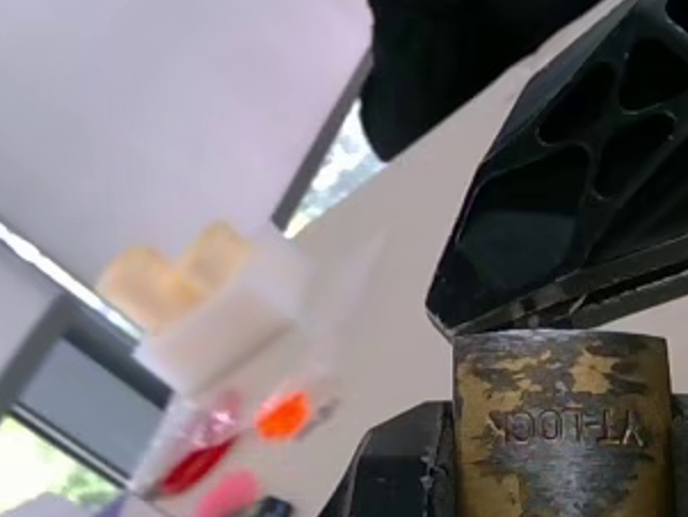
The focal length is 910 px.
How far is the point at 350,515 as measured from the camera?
0.234ft

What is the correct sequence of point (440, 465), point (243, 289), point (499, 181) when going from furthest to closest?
point (243, 289) → point (499, 181) → point (440, 465)

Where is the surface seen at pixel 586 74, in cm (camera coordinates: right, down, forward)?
(2.7, -2.0, 10.0)

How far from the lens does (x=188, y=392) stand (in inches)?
27.42

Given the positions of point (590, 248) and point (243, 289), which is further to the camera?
point (243, 289)

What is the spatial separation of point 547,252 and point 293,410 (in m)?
0.452

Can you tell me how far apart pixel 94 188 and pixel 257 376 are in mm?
539

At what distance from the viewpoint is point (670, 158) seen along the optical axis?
0.297 feet

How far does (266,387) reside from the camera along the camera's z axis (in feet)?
1.981

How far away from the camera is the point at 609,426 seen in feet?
0.281

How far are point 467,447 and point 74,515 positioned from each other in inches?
15.57

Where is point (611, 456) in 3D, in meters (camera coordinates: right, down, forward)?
(0.026, 0.019, 0.085)

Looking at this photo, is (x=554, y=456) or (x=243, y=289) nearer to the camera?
(x=554, y=456)

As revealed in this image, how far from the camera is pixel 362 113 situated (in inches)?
39.85

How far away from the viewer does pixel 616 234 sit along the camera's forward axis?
93mm

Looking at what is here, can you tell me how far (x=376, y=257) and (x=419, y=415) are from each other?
54.2 cm

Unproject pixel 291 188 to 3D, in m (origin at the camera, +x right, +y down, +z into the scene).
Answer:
(-0.070, -0.095, 1.300)

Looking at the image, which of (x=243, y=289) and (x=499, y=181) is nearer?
(x=499, y=181)

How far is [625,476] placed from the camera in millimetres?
85

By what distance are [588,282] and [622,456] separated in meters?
0.020

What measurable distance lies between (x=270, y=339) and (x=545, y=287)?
57.3 centimetres

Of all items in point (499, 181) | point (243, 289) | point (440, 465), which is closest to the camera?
point (440, 465)

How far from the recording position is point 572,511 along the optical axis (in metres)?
0.084
